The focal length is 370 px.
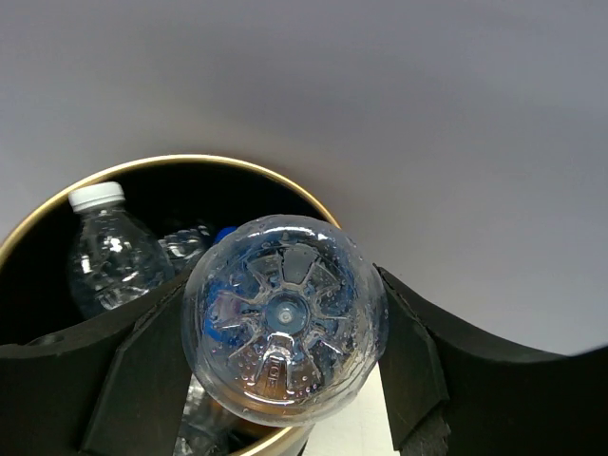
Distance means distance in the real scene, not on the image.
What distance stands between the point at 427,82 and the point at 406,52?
0.024 m

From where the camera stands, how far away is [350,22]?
215mm

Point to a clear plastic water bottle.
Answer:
[284, 332]

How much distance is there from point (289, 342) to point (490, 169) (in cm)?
22.1

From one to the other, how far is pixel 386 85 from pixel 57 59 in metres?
0.241

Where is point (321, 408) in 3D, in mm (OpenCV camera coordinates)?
(5, 51, 108)

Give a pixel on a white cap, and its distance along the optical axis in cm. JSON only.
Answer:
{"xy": [96, 197], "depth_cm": 24.5}

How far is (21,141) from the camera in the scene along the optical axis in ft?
1.130

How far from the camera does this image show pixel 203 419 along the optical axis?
20.7cm

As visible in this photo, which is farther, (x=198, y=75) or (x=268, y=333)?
(x=198, y=75)

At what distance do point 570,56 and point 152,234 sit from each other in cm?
28.2

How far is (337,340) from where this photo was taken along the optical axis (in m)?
0.114

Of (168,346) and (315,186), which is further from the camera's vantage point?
(315,186)

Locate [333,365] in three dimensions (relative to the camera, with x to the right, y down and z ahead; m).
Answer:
(0.009, 0.039, 0.111)

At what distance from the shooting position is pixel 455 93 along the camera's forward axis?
232mm

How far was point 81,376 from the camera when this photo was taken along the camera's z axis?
6.4cm

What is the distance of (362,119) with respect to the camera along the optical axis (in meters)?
0.258

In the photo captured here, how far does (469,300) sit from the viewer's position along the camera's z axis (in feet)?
1.241

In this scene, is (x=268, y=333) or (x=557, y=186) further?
(x=557, y=186)
